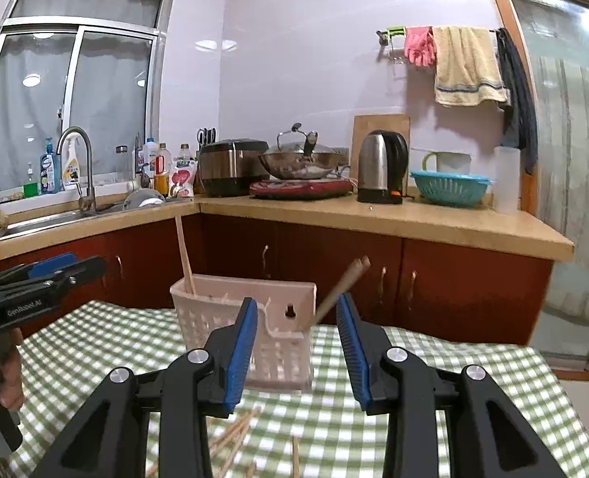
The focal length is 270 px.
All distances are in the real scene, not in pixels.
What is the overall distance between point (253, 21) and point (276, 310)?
5.815ft

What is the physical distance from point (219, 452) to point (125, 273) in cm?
69.8

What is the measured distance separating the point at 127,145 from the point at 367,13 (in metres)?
1.502

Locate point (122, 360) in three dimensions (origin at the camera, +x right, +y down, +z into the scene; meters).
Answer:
(-0.297, 0.210, 0.363)

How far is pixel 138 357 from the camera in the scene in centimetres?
38.1

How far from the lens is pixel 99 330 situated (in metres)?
0.438

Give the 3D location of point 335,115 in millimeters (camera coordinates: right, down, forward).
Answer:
(191, -583, 1179)

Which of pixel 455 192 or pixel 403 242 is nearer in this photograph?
pixel 403 242

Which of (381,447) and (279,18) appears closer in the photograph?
(381,447)

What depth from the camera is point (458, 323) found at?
0.530 meters

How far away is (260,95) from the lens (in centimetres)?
139.6

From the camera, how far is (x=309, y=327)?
29.8 cm

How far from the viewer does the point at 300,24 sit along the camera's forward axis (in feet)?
3.751

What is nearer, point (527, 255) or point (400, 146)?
point (527, 255)

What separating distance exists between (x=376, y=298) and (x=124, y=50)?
75.26 inches

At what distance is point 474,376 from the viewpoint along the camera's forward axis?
62mm

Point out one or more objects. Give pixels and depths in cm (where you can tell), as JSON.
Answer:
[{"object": "kitchen counter", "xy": [383, 218], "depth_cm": 58.2}, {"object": "window", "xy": [69, 103]}, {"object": "wok", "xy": [303, 163], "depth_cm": 90.0}, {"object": "sink", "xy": [43, 220]}, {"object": "kettle", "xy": [383, 172], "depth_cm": 76.9}, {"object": "teal colander", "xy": [451, 187], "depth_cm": 72.3}]

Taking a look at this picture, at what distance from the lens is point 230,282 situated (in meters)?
0.365
